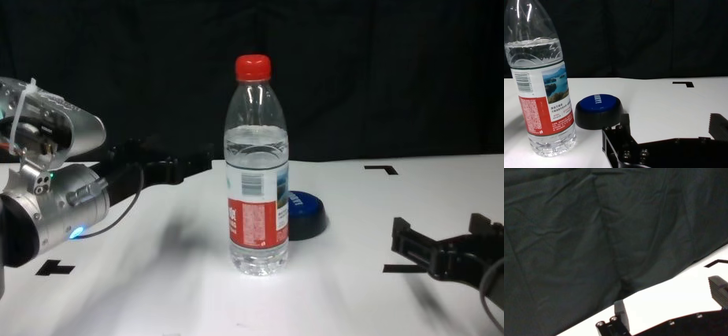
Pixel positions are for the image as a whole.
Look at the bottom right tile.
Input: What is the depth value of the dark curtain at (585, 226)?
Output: 414 millimeters.
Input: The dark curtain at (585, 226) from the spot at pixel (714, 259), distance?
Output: 312 millimeters.
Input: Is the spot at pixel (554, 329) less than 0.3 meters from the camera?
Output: No.
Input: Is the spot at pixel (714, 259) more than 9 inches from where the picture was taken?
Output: Yes.
